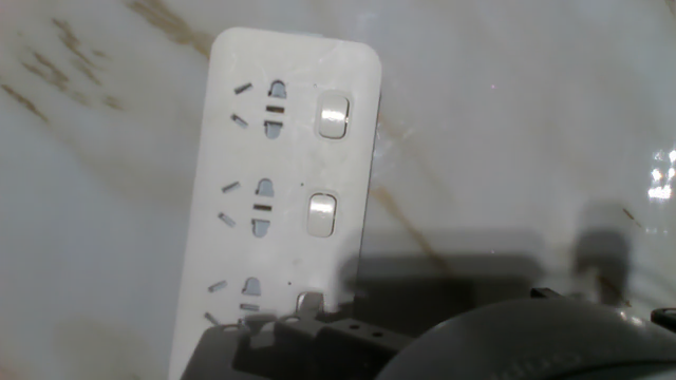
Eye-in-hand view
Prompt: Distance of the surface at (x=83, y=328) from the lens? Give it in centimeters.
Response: The camera is 22.9 cm from the surface at (x=83, y=328).

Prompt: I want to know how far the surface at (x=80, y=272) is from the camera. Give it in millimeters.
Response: 229 mm.

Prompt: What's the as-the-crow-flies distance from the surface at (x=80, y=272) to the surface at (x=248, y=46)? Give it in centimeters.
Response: The distance is about 13.4 cm.

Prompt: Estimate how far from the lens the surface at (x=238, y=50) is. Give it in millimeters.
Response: 202 mm or so.

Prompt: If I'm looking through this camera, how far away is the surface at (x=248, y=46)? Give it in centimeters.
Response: Roughly 20.2 cm.

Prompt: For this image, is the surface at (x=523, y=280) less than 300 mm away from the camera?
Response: yes

